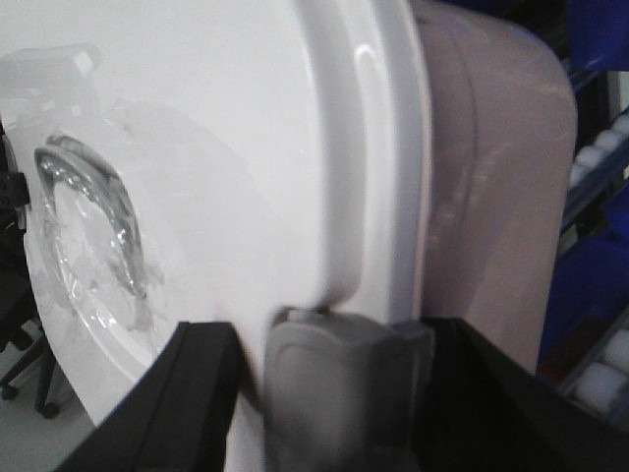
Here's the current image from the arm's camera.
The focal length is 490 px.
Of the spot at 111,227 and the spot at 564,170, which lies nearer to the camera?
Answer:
spot at 564,170
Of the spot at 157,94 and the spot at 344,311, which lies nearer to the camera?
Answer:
spot at 344,311
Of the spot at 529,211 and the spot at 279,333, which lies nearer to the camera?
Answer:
spot at 279,333
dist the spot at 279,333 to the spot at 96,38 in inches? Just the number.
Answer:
3.8
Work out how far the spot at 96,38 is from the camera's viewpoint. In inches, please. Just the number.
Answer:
5.2
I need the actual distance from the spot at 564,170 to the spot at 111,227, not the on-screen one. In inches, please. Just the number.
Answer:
5.7
